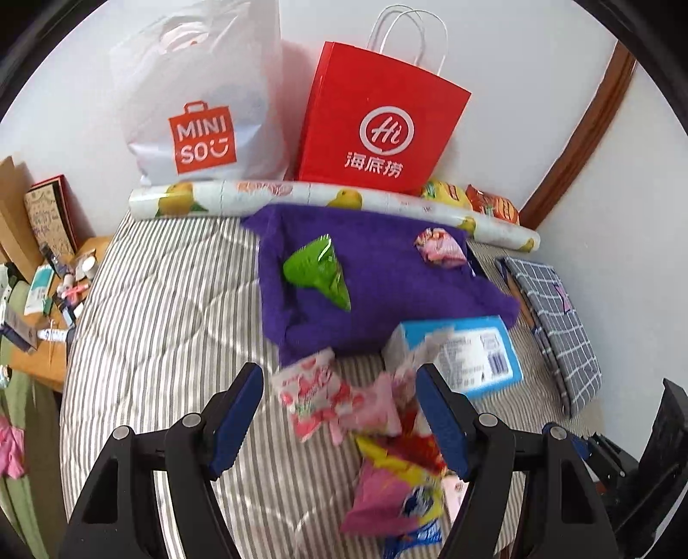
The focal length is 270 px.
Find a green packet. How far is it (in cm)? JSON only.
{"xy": [318, 271], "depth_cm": 27.6}
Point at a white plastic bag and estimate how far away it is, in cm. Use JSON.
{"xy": [202, 99], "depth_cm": 21.8}
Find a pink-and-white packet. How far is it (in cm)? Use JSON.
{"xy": [310, 391], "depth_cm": 22.7}
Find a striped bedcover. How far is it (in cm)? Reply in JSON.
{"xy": [164, 301], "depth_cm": 25.4}
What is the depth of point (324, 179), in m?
0.396
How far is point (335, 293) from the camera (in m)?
0.293
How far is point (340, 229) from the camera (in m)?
0.380
